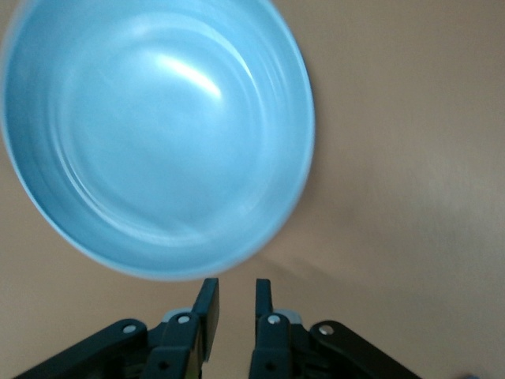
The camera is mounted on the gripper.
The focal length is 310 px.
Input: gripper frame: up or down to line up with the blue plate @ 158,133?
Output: up
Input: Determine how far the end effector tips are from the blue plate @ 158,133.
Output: about 12.4 centimeters
